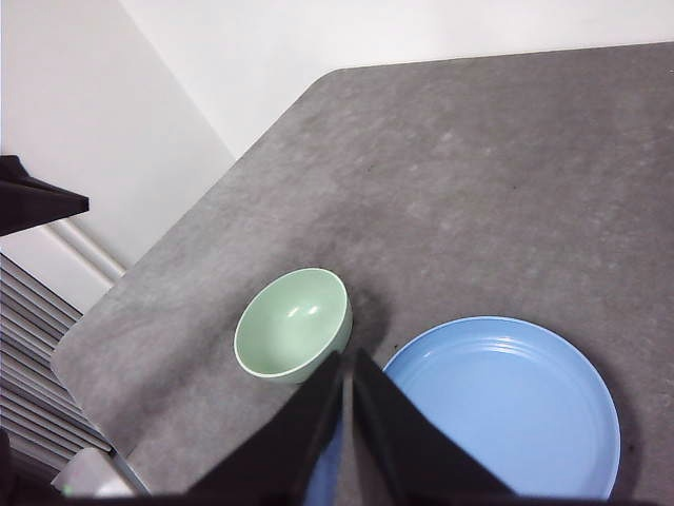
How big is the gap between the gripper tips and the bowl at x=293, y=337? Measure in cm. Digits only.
43.2
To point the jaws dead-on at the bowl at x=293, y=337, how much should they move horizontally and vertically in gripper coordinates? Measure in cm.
left 6.0, down 21.8
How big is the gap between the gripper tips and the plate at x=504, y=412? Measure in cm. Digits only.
31.9
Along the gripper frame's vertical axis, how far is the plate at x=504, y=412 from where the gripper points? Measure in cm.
down 19.5
